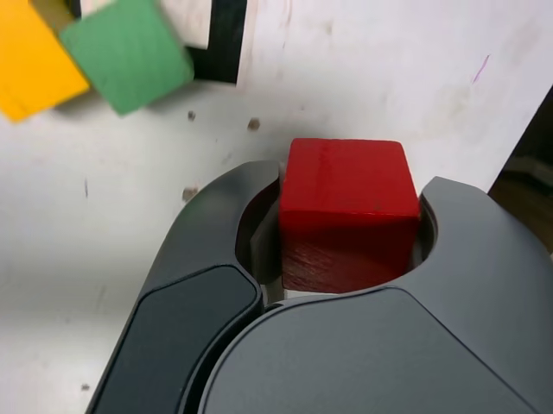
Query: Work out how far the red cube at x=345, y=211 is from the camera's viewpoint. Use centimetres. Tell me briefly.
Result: 9.2 cm, roughly.
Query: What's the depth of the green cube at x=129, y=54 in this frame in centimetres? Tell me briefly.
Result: Estimated at 14.5 cm.
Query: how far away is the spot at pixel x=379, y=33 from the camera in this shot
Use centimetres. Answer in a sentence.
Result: The spot at pixel x=379, y=33 sits about 19.9 cm away.
